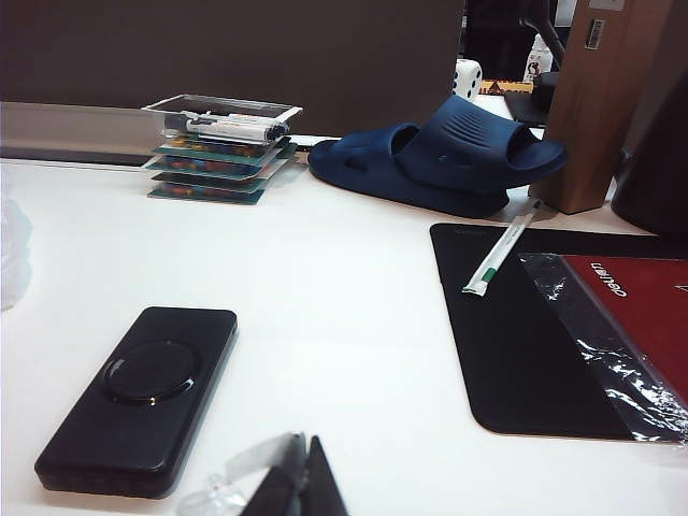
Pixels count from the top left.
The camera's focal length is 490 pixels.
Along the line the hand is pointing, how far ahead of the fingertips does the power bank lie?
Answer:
5.2 inches
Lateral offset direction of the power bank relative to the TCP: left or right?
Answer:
left
